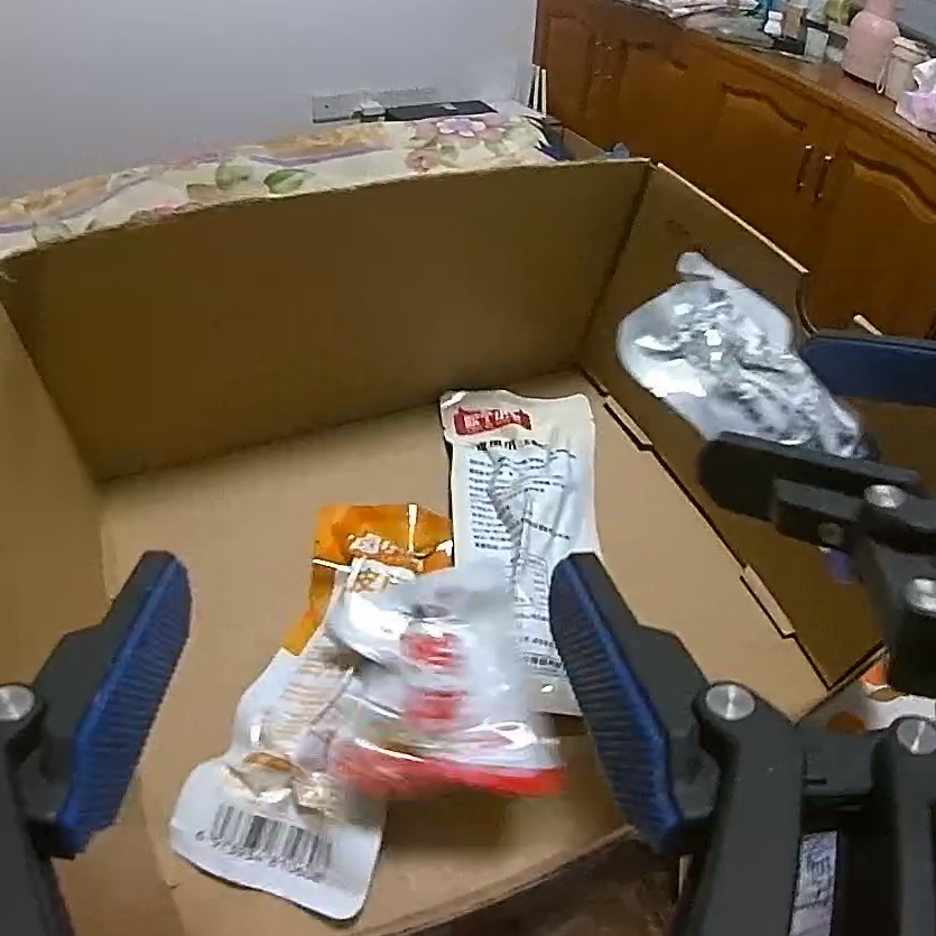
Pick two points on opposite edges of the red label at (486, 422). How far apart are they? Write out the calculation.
Actual span ≈ 3.7 cm
Edges: (454, 422), (530, 422)
Span in pixels = 530 - 454 = 76 px
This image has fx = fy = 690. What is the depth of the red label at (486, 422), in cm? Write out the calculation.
Depth = focal length × actual span / span in pixels = 690 × 3.7 / 76 = 33.6 cm
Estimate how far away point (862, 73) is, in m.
1.207
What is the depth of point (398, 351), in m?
0.328
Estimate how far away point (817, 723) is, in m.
0.217
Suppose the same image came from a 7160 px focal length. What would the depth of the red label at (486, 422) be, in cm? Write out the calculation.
Depth = focal length × actual span / span in pixels = 7160 × 3.7 / 76 = 348.6 cm
